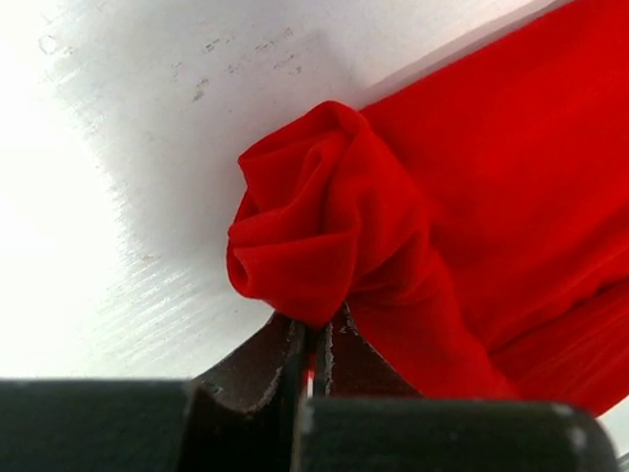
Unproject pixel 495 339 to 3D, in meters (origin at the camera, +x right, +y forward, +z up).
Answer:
(0.072, 0.194, -0.041)

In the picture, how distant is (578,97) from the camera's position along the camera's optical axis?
0.143 metres

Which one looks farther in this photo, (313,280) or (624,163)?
(624,163)

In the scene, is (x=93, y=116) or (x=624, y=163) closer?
(x=93, y=116)

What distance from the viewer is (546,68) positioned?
0.441ft

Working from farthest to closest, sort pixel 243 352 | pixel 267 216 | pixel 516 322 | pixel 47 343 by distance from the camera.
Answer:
pixel 516 322 → pixel 47 343 → pixel 267 216 → pixel 243 352

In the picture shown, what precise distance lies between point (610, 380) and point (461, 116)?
0.564 feet

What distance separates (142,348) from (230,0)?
10.4 cm

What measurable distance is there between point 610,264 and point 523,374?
5.8cm

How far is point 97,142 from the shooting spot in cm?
11.6

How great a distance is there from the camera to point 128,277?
13.9cm

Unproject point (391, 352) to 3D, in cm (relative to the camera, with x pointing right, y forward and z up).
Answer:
(2.5, 16.2, -3.8)

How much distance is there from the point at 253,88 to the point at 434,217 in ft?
0.219

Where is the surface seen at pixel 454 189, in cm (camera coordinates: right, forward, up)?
(4.2, 14.8, 1.4)

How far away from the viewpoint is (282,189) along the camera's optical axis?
0.416 ft

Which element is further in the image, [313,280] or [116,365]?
[116,365]

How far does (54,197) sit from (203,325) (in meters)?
0.059

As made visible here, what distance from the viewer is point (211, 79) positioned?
0.115 metres

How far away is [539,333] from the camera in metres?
0.203

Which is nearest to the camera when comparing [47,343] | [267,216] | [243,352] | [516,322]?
[243,352]

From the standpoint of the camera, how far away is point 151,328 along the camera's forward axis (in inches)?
5.99

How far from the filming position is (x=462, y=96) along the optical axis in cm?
13.3

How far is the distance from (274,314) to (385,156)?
4.7cm
